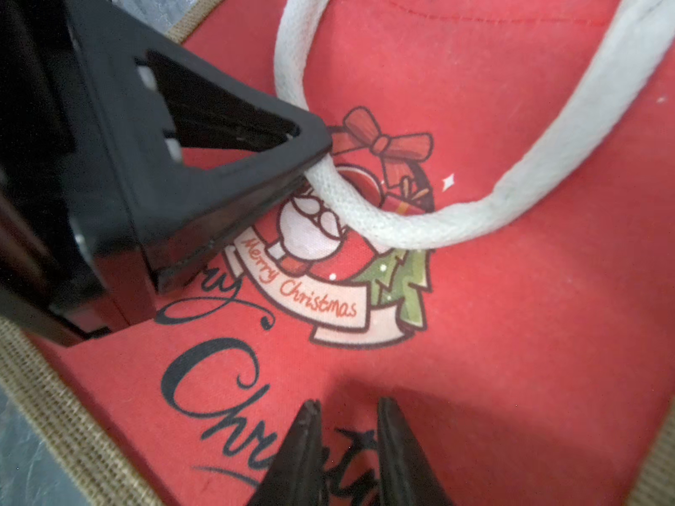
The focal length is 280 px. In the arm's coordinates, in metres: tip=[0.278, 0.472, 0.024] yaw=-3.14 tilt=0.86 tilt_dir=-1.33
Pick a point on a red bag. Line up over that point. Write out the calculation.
Red bag: pixel (544, 328)
Spot straight below the gripper: (351, 412)
Offset right in the image ≈ 0.062 m
Offset up in the image ≈ 0.025 m
Image right, in the arm's axes = (cos(yaw), sin(yaw)) = (cos(-3.14), sin(-3.14)) = (-1.000, -0.002)
Image up, in the arm's axes = (-sin(yaw), cos(yaw)) = (0.002, -1.000)
Move = offset right × image right + offset up × image up = 0.062 × (-1.000, -0.002) + 0.025 × (0.002, -1.000) = (-0.062, -0.025) m
Goal = tip + move = (0.278, 0.472) + (-0.062, -0.025) = (0.216, 0.447) m
Distance to move = √((-0.062)² + (-0.025)²) = 0.067 m
Already lined up (within 0.02 m)? 0.067 ≥ 0.02, so no
